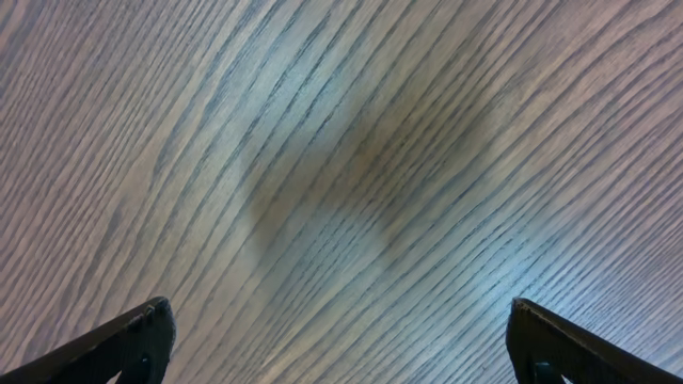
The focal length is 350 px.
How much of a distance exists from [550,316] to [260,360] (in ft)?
0.57

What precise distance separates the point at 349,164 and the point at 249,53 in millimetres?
73

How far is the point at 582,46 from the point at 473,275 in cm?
12.3

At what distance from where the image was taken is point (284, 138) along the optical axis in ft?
0.58

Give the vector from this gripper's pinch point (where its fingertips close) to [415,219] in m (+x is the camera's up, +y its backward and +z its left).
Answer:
(0.020, -0.087, -0.041)

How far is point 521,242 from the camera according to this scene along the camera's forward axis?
0.18 metres

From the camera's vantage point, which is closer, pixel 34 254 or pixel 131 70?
pixel 131 70

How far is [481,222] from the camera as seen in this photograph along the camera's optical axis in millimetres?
180

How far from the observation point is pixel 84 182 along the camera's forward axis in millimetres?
187

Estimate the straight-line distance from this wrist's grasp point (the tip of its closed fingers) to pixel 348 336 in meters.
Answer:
0.12

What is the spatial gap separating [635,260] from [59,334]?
33.1 centimetres

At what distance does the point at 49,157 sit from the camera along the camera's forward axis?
0.605 feet

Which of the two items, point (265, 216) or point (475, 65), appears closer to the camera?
point (475, 65)

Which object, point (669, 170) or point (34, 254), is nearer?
point (669, 170)

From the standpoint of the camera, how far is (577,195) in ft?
0.57

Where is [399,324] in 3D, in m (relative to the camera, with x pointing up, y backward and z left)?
(-0.076, -0.195, -0.035)

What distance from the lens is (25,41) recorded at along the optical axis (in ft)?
0.56

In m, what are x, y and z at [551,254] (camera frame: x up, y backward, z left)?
(-0.034, -0.182, -0.113)

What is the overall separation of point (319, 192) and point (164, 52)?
0.10 m

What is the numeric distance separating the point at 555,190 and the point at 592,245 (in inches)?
1.48

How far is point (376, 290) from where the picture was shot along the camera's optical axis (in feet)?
0.63

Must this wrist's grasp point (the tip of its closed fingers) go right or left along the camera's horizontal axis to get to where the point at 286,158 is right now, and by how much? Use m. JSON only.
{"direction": "left", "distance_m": 0.026}

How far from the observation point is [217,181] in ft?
0.60

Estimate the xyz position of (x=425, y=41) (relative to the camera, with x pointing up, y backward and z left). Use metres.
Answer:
(0.071, -0.163, -0.041)

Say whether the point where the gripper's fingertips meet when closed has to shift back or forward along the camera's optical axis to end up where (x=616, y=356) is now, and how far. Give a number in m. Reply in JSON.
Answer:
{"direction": "back", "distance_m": 0.033}
